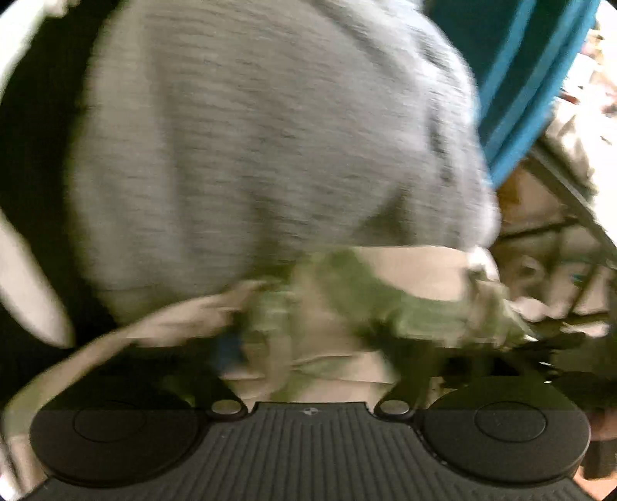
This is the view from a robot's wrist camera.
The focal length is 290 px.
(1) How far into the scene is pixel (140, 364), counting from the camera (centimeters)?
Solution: Close to 7.4 centimeters.
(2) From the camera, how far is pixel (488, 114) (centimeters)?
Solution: About 28.0 centimeters.
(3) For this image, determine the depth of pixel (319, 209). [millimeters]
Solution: It's roughly 141 millimeters from the lens.
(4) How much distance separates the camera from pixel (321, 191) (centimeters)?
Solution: Approximately 14.0 centimeters.
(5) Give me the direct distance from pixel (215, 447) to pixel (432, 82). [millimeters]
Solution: My estimate is 230 millimeters.
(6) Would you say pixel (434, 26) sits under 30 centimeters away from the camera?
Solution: yes
